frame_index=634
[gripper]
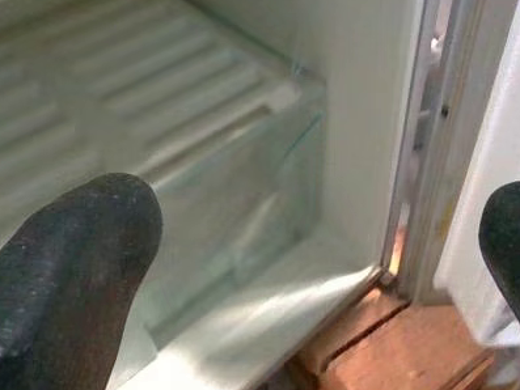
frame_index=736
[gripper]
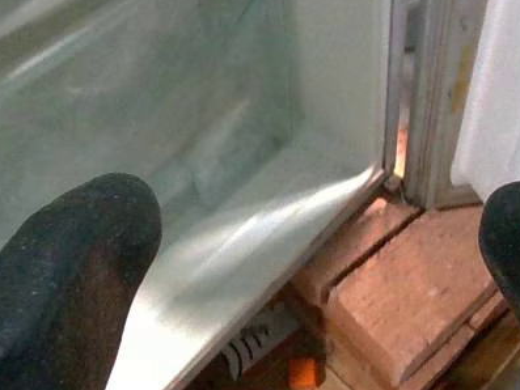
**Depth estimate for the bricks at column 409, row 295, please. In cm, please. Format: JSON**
{"value_cm": 49.3}

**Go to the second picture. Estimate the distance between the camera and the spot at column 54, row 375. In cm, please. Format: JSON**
{"value_cm": 6.6}

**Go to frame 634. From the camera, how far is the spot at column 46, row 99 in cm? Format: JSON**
{"value_cm": 46.6}

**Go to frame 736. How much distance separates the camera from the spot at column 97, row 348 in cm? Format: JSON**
{"value_cm": 8.1}

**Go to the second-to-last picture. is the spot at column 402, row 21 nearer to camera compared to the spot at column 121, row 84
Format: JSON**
{"value": true}

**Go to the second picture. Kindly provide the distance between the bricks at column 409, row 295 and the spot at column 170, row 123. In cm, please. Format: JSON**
{"value_cm": 26.7}

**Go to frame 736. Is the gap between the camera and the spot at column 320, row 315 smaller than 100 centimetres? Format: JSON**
{"value": true}

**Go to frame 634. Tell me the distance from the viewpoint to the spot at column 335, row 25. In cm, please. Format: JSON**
{"value_cm": 44.4}

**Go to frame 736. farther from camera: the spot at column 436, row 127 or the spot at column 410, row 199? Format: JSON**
{"value": "spot at column 410, row 199"}

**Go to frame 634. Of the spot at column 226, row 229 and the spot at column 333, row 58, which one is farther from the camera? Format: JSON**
{"value": "spot at column 226, row 229"}

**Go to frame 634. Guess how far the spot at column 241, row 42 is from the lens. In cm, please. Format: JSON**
{"value_cm": 51.2}

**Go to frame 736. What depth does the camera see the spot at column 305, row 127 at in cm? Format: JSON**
{"value_cm": 52.7}

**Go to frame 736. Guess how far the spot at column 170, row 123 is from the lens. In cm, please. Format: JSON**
{"value_cm": 40.4}

